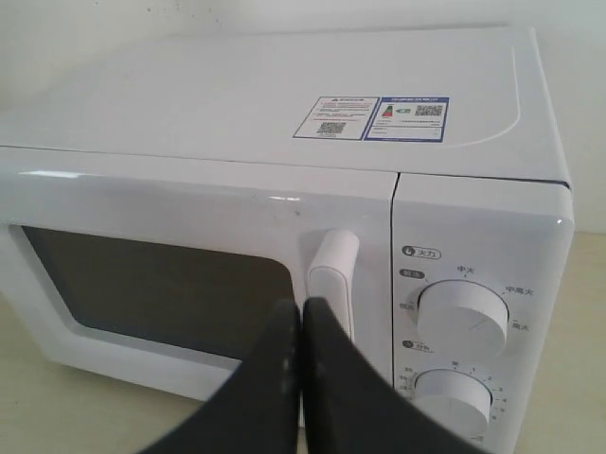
(1) What's the distance to the handle from the camera position?
Solution: 0.232 metres
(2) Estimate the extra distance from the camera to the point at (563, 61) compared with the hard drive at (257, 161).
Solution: not visible
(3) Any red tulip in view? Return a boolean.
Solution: false
(4) Now determine: the point at (92, 403) or the point at (254, 182), which is farther from the camera?
Solution: the point at (92, 403)
(5) I need to know: is the point at (476, 40) over 0.79 metres from the camera? Return a boolean.
Solution: false
